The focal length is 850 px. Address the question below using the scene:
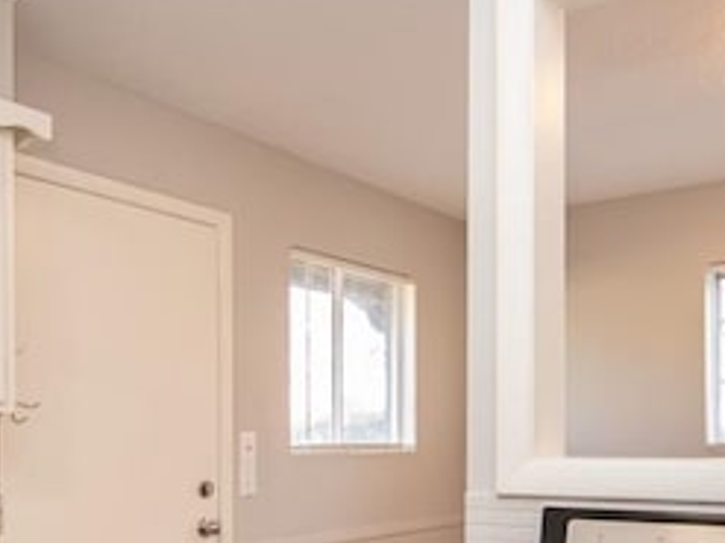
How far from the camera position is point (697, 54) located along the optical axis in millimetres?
2583

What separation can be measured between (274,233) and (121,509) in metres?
1.24

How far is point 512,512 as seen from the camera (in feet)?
3.75

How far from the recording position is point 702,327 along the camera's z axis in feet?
12.5

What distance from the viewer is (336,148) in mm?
3549

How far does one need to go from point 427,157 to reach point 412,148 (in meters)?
0.13

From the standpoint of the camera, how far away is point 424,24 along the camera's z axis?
8.25 feet

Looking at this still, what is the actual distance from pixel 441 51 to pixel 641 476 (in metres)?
1.90

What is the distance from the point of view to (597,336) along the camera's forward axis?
4161mm

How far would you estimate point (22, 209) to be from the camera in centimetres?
264

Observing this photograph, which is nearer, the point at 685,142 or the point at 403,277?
the point at 685,142

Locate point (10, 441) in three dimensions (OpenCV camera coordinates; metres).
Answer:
(-0.99, 0.50, 2.52)

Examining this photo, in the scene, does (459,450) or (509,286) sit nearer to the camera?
(509,286)

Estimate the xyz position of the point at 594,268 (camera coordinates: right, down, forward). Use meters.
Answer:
(1.19, -0.01, 4.24)

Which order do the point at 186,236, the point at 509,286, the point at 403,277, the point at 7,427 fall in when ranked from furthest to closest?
the point at 403,277 → the point at 186,236 → the point at 7,427 → the point at 509,286

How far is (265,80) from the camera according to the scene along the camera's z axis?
9.57 feet

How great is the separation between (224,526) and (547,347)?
2.21m

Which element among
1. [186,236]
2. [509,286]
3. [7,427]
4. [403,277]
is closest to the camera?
[509,286]

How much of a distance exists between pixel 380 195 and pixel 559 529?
314cm

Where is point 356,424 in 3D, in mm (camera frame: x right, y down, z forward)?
(-12, 712, 3869)

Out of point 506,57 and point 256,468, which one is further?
point 256,468

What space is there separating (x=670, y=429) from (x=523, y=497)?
3006 millimetres

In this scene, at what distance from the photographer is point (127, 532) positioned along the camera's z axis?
2797 millimetres
